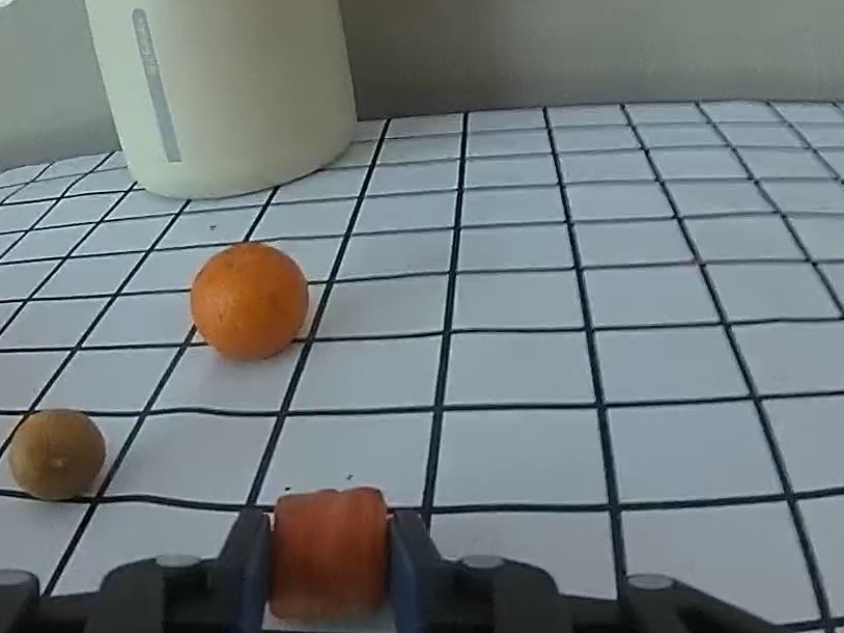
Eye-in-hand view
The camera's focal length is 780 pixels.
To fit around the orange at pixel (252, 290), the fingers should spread 0.04 m.
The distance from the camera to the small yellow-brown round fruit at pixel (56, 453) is 0.20 m.
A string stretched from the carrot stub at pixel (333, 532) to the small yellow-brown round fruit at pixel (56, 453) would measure 0.10 m.
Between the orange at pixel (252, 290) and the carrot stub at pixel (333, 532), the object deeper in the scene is the orange.
